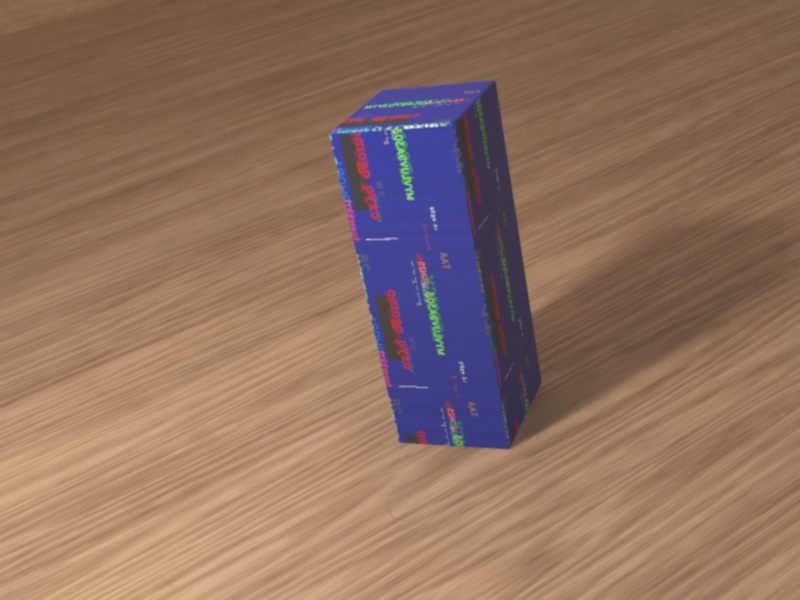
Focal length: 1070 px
How far back from the lens is the box at (x=441, y=261)? Reply in plain English. Somewhere near 55.9 centimetres.
Please tell me the depth of pixel (x=636, y=105) as seen from the camera. Reply in plain English. 112.4 centimetres from the camera.
Estimate the extra distance from the camera to pixel (x=58, y=190) compared with pixel (x=455, y=153). Reply in plain English. I'd say 72.3 centimetres.
Which of these is closer to the viewer: pixel (x=89, y=455) or pixel (x=13, y=237)? Reply in plain English. Pixel (x=89, y=455) is nearer the lens.
